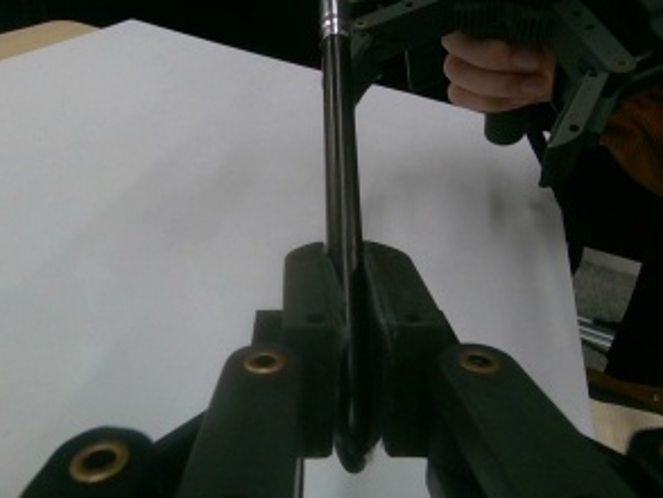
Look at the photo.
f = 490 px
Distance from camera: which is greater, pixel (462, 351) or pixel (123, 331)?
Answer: pixel (123, 331)
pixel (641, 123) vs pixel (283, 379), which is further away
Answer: pixel (641, 123)
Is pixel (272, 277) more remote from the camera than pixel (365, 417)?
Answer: yes
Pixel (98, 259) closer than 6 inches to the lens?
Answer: no
